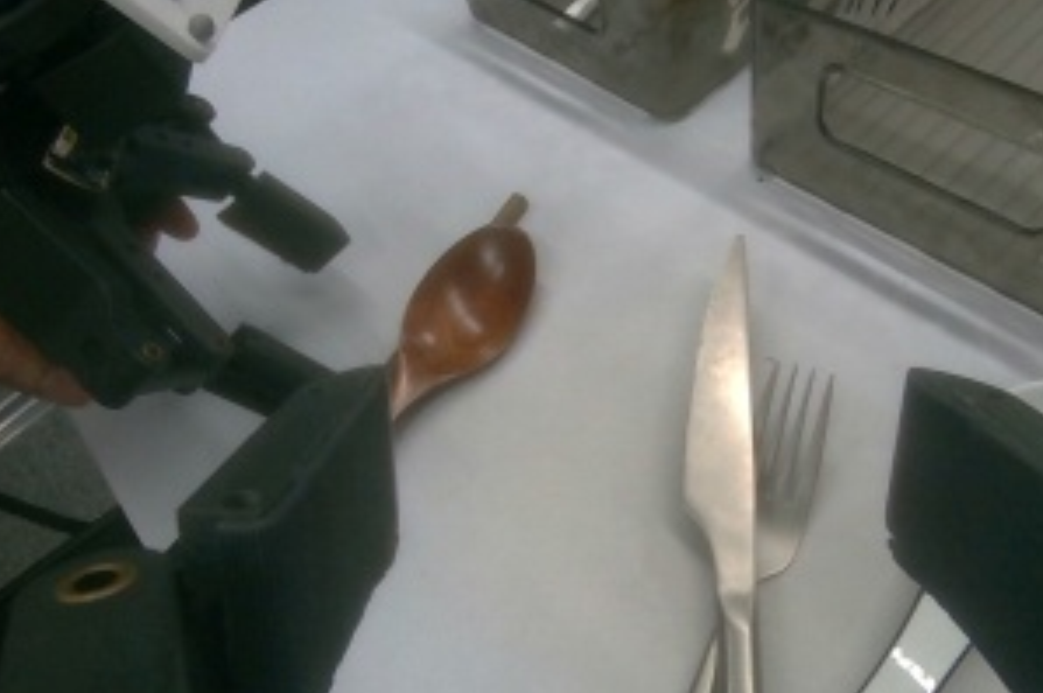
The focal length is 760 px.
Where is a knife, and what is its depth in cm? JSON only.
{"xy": [719, 421], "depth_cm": 23.0}
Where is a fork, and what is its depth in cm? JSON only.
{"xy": [789, 439], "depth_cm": 24.1}
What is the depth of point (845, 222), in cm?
28.4
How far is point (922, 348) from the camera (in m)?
0.250
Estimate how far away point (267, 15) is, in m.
0.443
